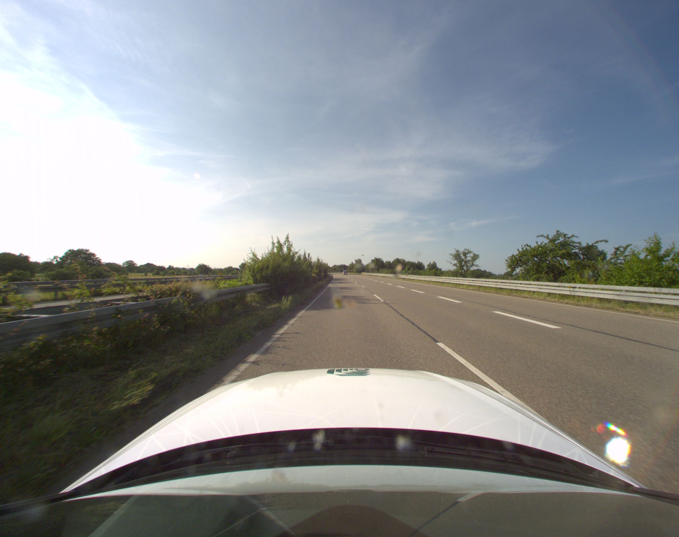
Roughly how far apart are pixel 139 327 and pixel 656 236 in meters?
19.9

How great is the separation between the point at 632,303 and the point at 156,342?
1503 cm

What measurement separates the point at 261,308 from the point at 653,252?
58.7ft

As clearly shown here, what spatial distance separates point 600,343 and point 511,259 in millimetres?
30506

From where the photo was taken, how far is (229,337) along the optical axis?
18.0 feet

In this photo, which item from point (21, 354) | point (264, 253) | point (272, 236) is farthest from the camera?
point (272, 236)

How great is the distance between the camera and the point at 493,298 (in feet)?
48.5

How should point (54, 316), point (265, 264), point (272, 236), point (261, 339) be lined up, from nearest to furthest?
point (54, 316) → point (261, 339) → point (265, 264) → point (272, 236)

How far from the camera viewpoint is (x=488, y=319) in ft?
26.8

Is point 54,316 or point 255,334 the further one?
point 255,334

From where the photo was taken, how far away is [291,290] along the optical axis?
15333 mm

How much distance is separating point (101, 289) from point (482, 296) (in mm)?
17563

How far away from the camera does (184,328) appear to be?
571 cm

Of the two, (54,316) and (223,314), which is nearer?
(54,316)

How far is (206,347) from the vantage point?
4.66 metres

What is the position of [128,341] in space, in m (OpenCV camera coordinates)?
(-3.21, 1.09, 4.02)

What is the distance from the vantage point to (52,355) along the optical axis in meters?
3.13

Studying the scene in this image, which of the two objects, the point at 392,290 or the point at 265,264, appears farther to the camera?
the point at 392,290

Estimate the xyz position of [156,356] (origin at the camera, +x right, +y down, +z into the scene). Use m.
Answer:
(-2.96, 1.40, 4.26)

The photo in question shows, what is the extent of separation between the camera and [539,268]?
1172 inches

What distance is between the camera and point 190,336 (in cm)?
553

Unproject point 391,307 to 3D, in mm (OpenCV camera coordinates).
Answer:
(2242, 1661, 11200)

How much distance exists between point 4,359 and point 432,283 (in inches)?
1237
